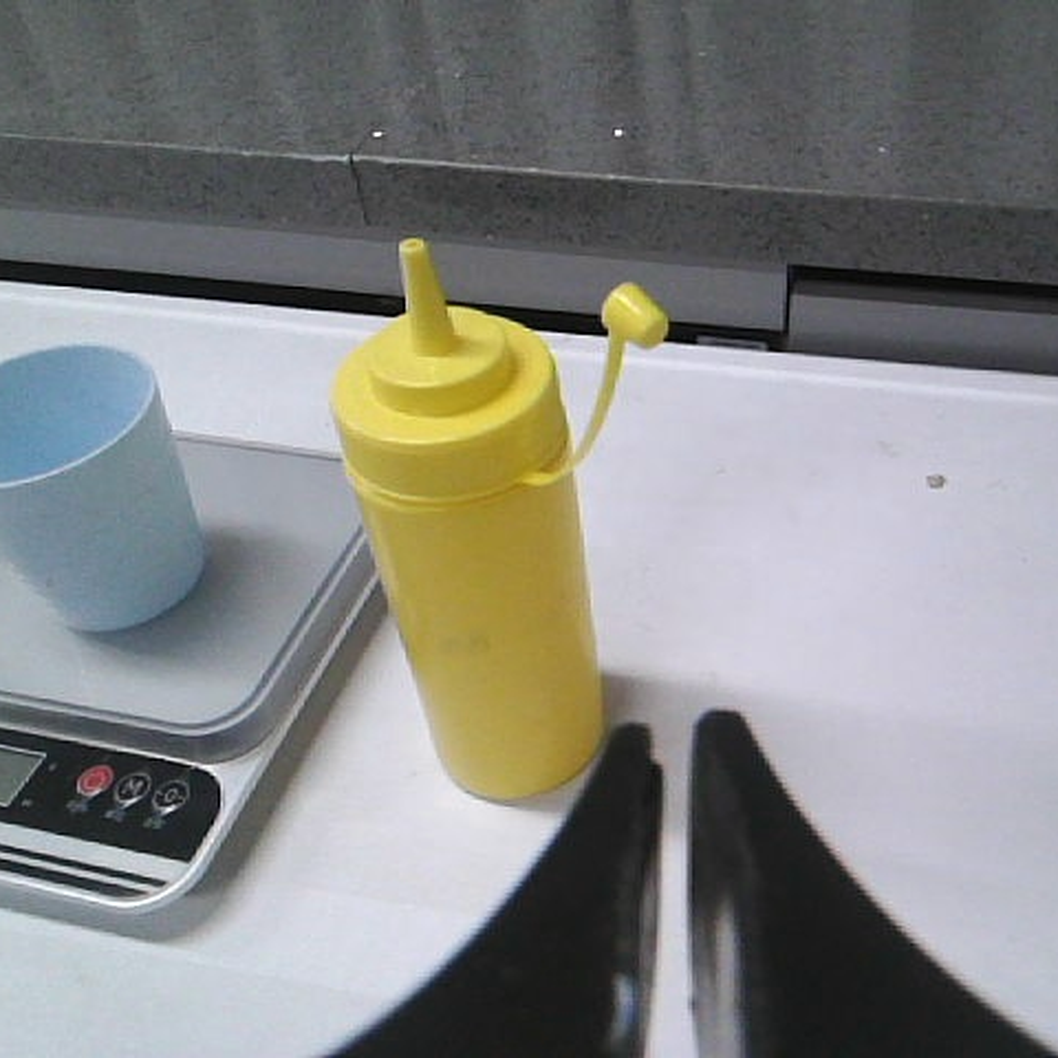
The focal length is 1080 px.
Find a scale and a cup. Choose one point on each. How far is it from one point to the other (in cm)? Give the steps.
Scale: pixel (124, 743), depth ≈ 37.7 cm
Cup: pixel (87, 508), depth ≈ 34.9 cm
Gap across the image ≈ 8.1 cm
Depth gap = 37.7 - 34.9 = 2.8 cm
Straight-line distance = sqrt(gap across the image^2 + depth gap^2) = sqrt(8.1^2 + 2.8^2) = 8.6 cm
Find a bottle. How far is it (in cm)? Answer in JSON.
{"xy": [448, 406], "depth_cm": 27.8}
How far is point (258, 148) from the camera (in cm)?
55.9
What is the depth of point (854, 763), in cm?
38.8
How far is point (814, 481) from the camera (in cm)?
50.0
